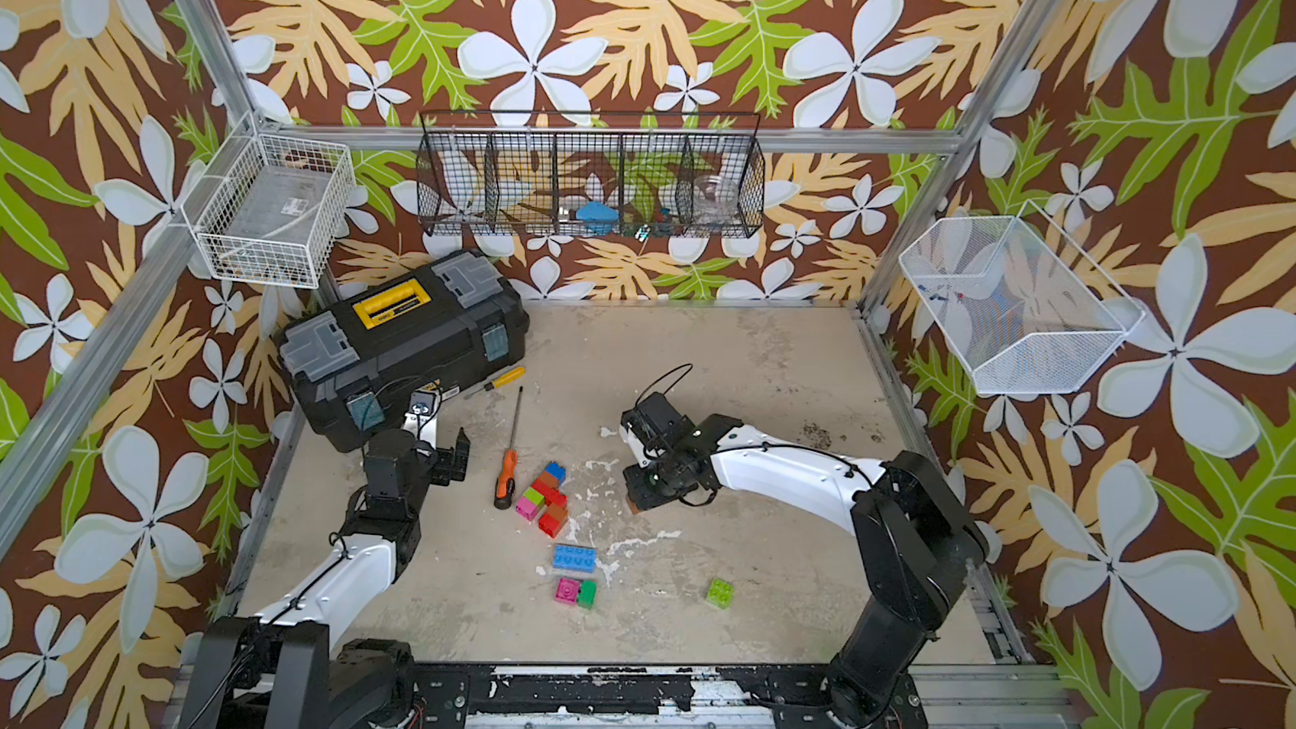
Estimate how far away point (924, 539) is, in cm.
49.6
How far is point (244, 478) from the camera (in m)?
0.940
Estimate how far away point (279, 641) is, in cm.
45.5
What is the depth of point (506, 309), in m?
0.997
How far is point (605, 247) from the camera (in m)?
1.152
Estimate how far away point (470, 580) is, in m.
0.868
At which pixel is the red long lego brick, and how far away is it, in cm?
(551, 494), 92.3 cm
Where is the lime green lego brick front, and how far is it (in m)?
(721, 594), 0.837 m
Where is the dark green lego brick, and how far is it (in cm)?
(589, 588), 84.0 cm
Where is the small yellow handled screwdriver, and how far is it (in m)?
(502, 380), 1.090 m
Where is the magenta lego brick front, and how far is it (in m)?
(567, 591), 0.835 m
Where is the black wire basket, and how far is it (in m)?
(593, 175), 1.018 m
